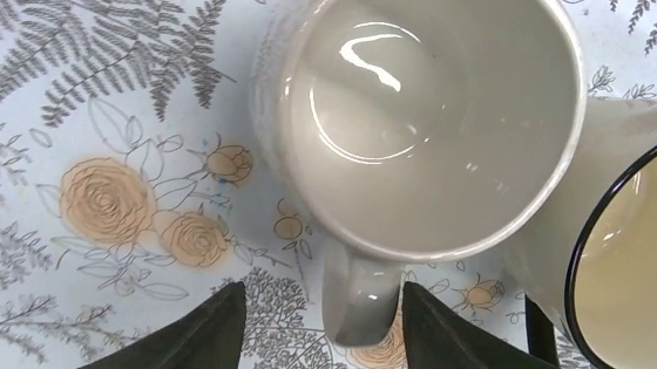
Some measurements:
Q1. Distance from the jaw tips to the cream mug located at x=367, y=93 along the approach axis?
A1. approximately 8.4 centimetres

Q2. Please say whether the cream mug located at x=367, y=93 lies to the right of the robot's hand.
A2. yes

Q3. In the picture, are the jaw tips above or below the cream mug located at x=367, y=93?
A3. below

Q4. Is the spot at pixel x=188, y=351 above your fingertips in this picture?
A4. no

